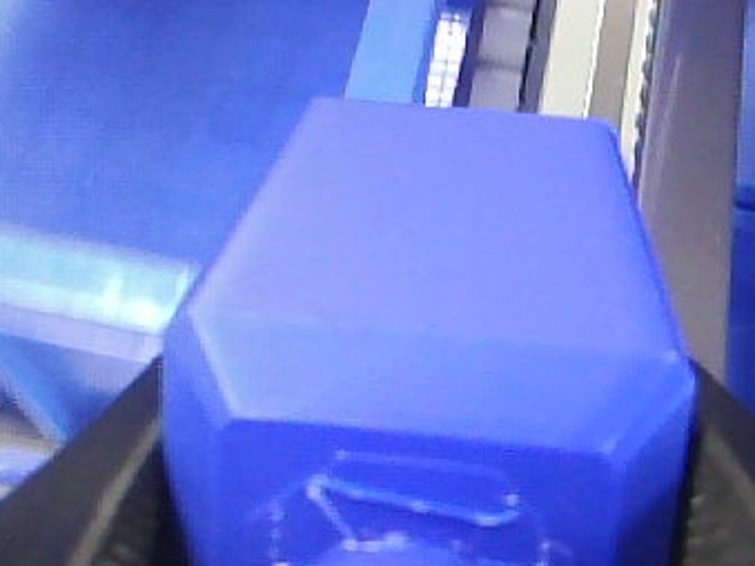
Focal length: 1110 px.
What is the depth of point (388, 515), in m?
0.082
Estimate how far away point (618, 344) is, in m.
0.089
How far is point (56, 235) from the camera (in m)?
0.439
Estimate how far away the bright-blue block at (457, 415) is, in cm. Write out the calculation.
Real size ≈ 4.3 cm
Edge pixels: (163, 415), (695, 415)
Size in pixels = 695 − 163 = 532 px
Depth = focal length × real size / size in pixels = 1110 × 4.3 / 532 = 9.0 cm
